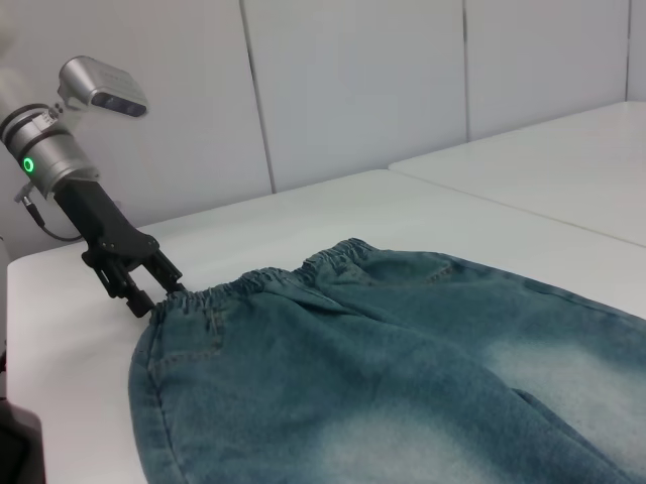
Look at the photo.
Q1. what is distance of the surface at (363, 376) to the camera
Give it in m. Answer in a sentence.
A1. Seen from the camera, the surface at (363, 376) lies at a depth of 0.454 m.

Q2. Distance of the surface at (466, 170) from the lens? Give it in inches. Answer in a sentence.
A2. Relative to the camera, the surface at (466, 170) sits at a depth of 37.6 in.

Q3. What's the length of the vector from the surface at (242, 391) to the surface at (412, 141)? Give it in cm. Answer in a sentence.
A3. The Euclidean distance from the surface at (242, 391) to the surface at (412, 141) measures 70.5 cm.

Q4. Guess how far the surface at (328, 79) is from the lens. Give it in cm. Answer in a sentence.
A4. The distance from the camera to the surface at (328, 79) is 98.0 cm.

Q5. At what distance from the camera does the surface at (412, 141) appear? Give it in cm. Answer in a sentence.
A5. The distance between the lens and the surface at (412, 141) is 107.5 cm.

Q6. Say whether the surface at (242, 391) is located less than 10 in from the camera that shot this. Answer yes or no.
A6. no

